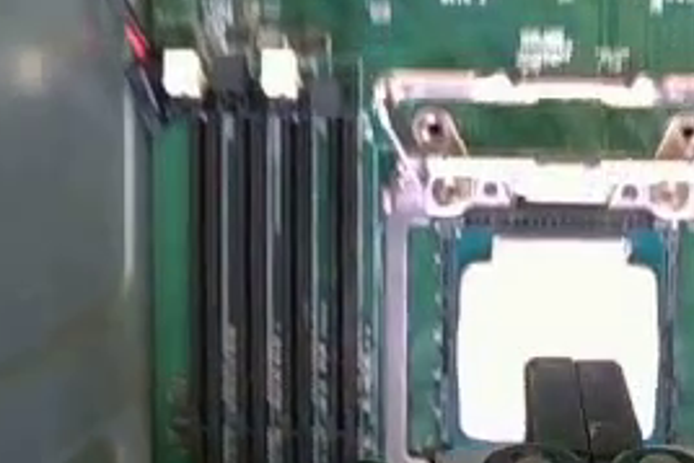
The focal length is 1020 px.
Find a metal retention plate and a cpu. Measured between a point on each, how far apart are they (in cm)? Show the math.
Metal retention plate: at (563, 179), depth ~ 22.0 cm
Cpu: at (555, 316), depth ~ 21.9 cm
Difference across the image ~ 3.0 cm
Depth difference = 22.0 - 21.9 = 0.1 cm
Total distance = sqrt(difference across the image**2 + depth difference**2) = sqrt(3.0**2 + 0.1**2) = 3.0 cm
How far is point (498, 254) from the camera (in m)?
0.219
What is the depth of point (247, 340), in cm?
22.8
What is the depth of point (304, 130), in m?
0.224
